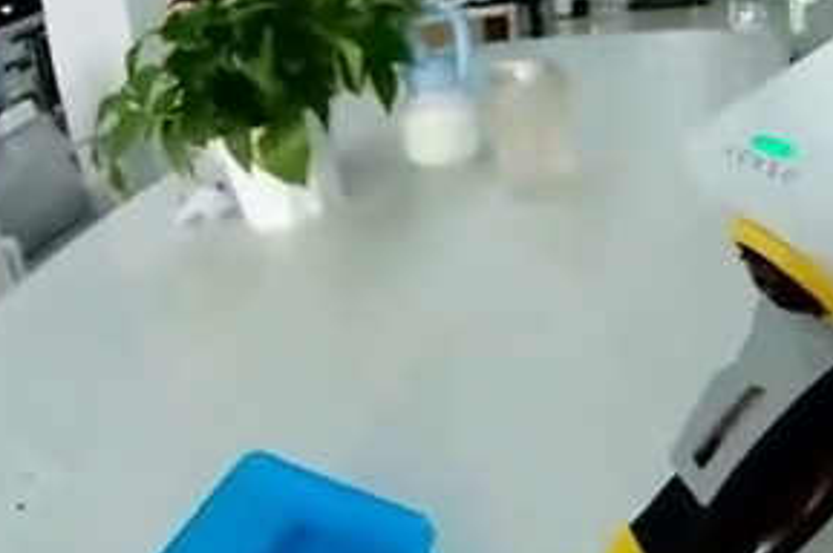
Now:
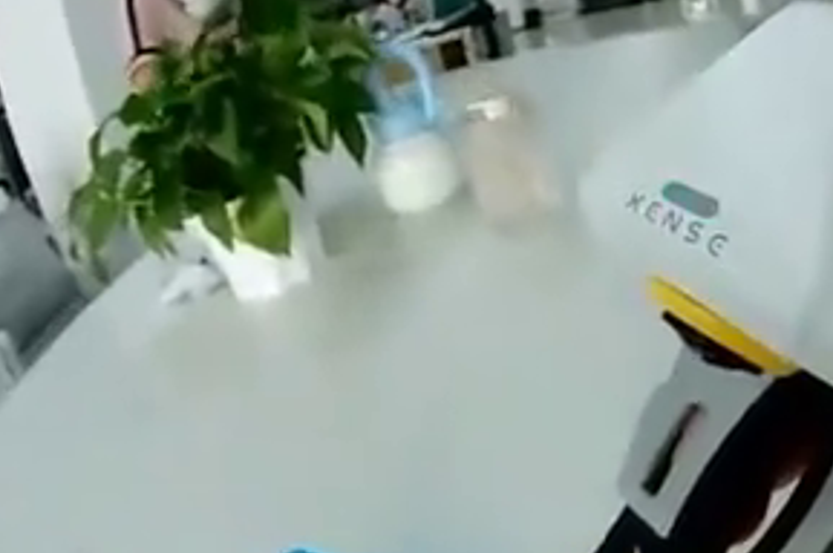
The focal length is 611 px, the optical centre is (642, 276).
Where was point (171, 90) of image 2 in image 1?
[213, 12]
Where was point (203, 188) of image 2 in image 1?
[230, 109]
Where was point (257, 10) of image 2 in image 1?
out of view
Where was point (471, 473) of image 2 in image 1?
[448, 410]
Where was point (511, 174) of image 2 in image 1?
[534, 137]
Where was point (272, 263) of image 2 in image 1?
[287, 193]
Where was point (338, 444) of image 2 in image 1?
[324, 369]
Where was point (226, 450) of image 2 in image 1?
[213, 363]
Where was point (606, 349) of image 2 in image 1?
[601, 312]
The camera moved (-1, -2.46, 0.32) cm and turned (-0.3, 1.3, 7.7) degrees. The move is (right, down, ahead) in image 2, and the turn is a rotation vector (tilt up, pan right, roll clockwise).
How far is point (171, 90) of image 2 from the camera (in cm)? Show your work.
Match in image 1: (213, 12)
Lens distortion: too large to triangulate
Depth ≈ 45.4 cm
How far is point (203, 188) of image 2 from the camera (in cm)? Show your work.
Match in image 1: (230, 109)
Lens distortion: too large to triangulate
Depth ≈ 48.3 cm
